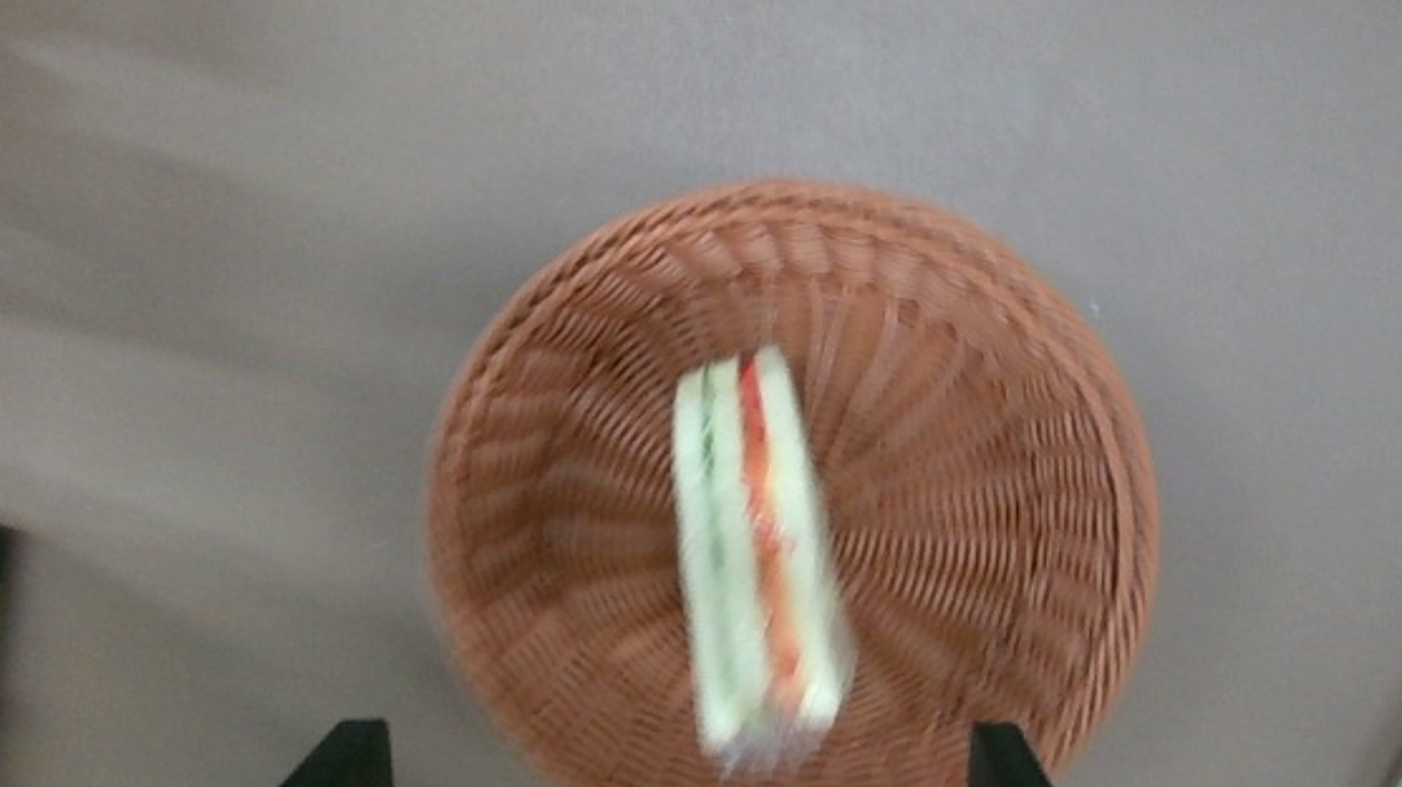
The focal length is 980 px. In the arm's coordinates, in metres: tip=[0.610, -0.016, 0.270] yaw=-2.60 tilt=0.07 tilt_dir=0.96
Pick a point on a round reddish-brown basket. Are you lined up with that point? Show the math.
Round reddish-brown basket: pixel (969, 414)
Going straight down, the gripper lands at: (759, 457)
Gap right in the picture ≈ 0.085 m
Gap up in the picture ≈ 0.005 m
Picture right, in the arm's axes = (cos(yaw), sin(yaw)) = (cos(-2.60), sin(-2.60)) = (-0.857, -0.516)
Picture up, in the arm's axes = (-sin(yaw), cos(yaw)) = (0.516, -0.857)
Move = gap right × picture right + gap up × picture up = 0.085 × (-0.857, -0.516) + 0.005 × (0.516, -0.857) = (-0.070, -0.048) m
Target = tip + move = (0.610, -0.016) + (-0.070, -0.048) = (0.540, -0.064) m
Length of the move = √((-0.070)² + (-0.048)²) = 0.085 m
Lined up (within 0.02 m)? 0.085 ≥ 0.02, so no
